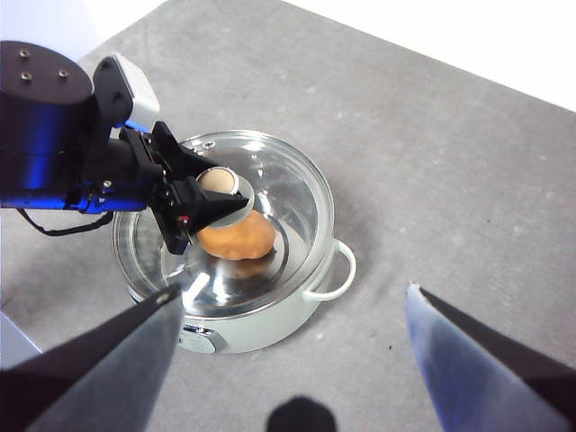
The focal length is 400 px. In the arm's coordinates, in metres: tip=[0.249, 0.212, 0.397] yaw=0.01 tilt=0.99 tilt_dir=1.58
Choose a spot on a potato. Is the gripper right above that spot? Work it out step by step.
Potato: pixel (237, 237)
Where the gripper would land: below the image
Error right in the image ≈ -0.063 m
Error up in the image ≈ 0.192 m
Image right, in the arm's axes = (cos(yaw), sin(yaw)) = (cos(0.01), sin(0.01)) = (1.000, 0.010)
Image up, in the arm's axes = (-sin(yaw), cos(yaw)) = (-0.010, 1.000)
Move = error right × image right + error up × image up = -0.063 × (1.000, 0.010) + 0.192 × (-0.010, 1.000) = (-0.065, 0.191) m
Target = tip + move = (0.249, 0.212) + (-0.065, 0.191) = (0.184, 0.403) m
Length of the move = √((-0.065)² + 0.191²) = 0.202 m
Lined up (within 0.02 m)? 0.202 ≥ 0.02, so no
